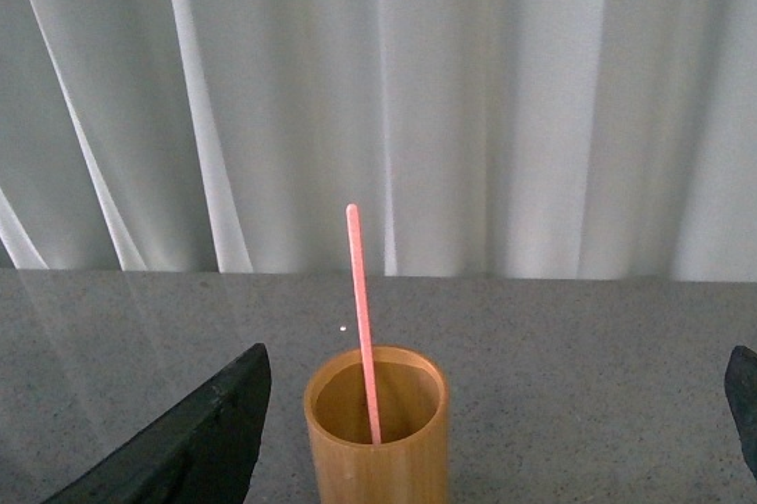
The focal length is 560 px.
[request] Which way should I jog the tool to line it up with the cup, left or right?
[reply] left
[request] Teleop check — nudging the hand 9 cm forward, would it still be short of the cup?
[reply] Yes.
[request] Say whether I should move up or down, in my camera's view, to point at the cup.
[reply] down
